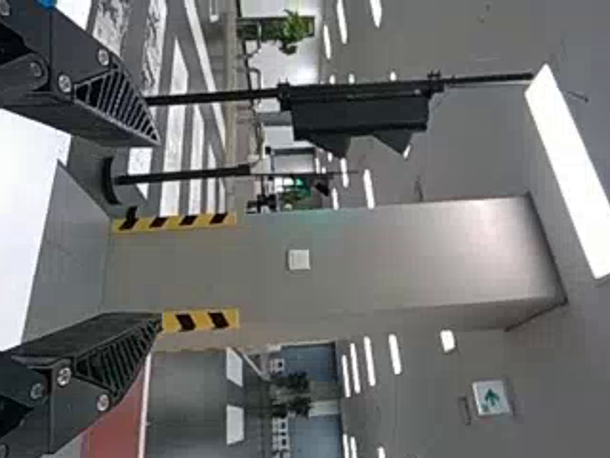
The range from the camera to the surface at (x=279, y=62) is 8190mm.
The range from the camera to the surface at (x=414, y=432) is 5592mm.
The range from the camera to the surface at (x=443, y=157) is 4106mm.
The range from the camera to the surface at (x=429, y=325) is 2814mm.
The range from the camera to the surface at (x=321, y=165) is 8811mm.
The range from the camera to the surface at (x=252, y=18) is 7653mm.
